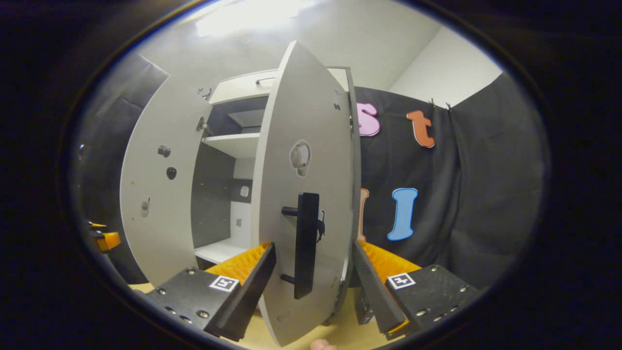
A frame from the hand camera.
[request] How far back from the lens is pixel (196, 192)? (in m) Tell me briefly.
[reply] About 0.453 m from the camera.
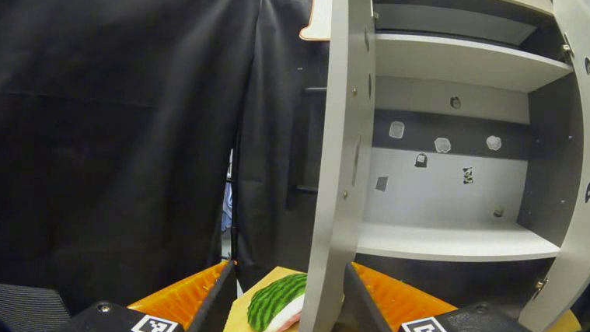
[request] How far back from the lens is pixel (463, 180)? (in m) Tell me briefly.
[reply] About 0.555 m from the camera.
